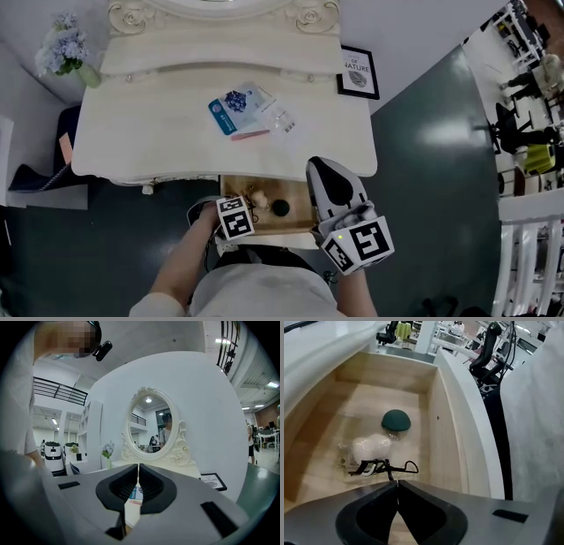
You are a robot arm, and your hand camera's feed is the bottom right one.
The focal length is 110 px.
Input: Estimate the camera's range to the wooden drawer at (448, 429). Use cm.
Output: 15.6 cm
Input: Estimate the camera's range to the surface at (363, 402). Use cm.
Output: 19.9 cm
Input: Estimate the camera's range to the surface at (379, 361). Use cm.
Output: 18.7 cm
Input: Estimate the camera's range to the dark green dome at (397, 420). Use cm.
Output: 19.9 cm
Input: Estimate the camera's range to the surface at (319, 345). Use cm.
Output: 4.8 cm
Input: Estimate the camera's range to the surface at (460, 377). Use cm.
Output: 17.0 cm
